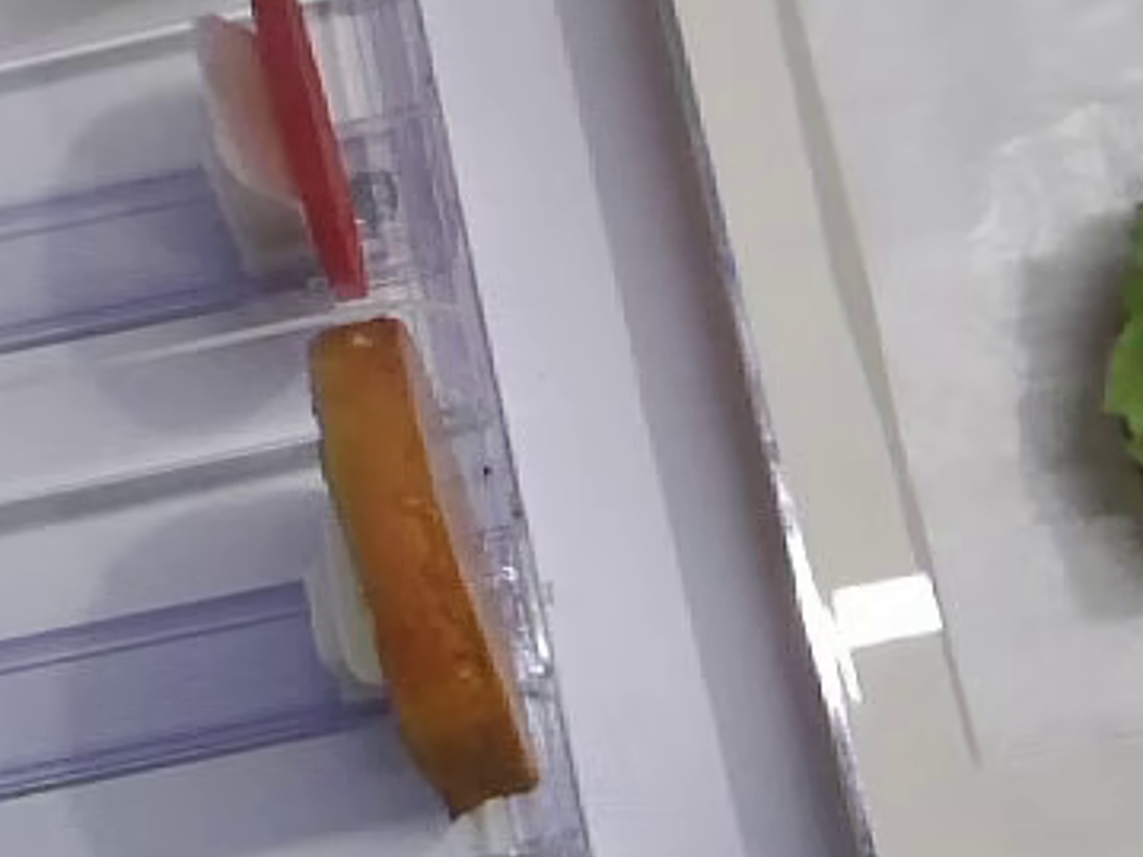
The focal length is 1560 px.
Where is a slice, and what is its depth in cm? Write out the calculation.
Pixel: (393, 473)
Opposite edges: (350, 327), (488, 801)
Apparent span = sqrt((488 - 350)^2 + (801 - 327)^2) = 494 px
Actual span: about 9.0 cm
Distance = focal length * actual span / apparent span = 1560 * 9.0 / 494 = 28.4 cm
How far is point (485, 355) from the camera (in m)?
0.364
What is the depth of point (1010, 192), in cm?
36.2
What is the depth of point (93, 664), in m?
0.358
